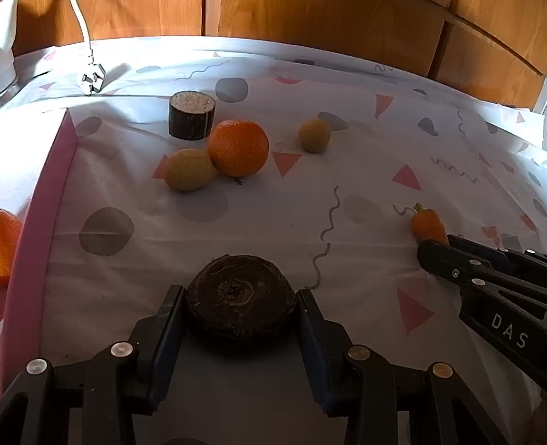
I'd like to know which is nearer the camera: the spot at [470, 93] or the spot at [337, 66].
The spot at [337, 66] is in front.

The spot at [52, 181] further away than the spot at [288, 92]?
no

Depth estimate for the spot at [290, 290], please.
11.3 cm.

What's the distance from my viewpoint to the spot at [23, 288]?
About 8.1 cm from the camera.

Between the spot at [290, 290] and the spot at [470, 93], what's the distance?
Best guess: 58.7 cm.

